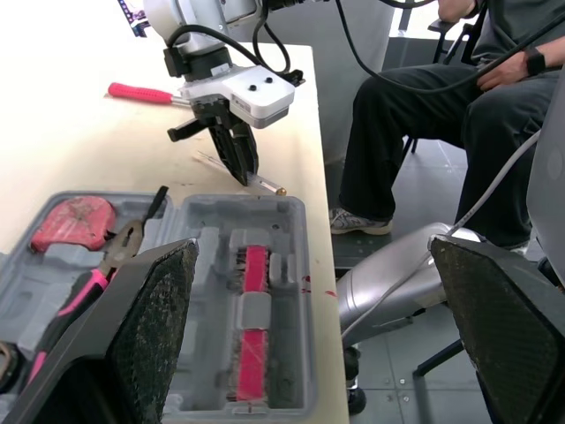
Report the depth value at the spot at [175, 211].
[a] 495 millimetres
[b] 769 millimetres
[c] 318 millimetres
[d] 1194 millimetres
[c]
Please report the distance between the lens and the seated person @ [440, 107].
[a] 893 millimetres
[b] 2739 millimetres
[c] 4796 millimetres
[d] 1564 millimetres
[a]
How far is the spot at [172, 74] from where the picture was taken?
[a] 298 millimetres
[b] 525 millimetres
[a]
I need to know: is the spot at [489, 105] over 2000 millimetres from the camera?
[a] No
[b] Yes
[a]
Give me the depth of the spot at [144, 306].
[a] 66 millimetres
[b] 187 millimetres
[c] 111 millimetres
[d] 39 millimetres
[a]
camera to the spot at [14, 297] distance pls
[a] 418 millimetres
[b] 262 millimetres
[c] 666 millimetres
[b]
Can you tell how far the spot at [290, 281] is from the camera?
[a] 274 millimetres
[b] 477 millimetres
[a]
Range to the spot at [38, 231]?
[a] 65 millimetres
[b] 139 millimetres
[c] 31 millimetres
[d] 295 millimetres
[d]
